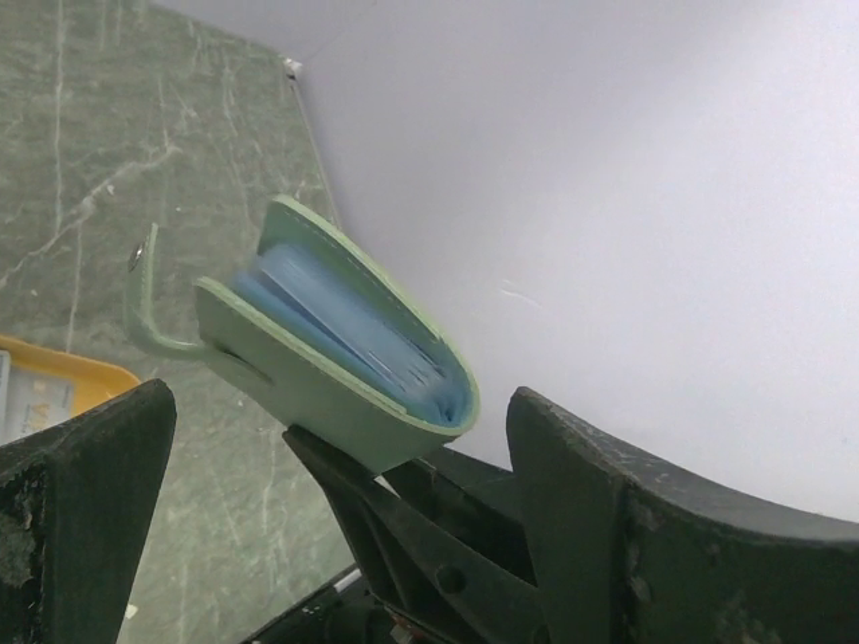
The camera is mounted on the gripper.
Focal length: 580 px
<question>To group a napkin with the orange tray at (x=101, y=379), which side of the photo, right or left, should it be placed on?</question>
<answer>Left.</answer>
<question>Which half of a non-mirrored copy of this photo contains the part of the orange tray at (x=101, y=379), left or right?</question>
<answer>Left.</answer>
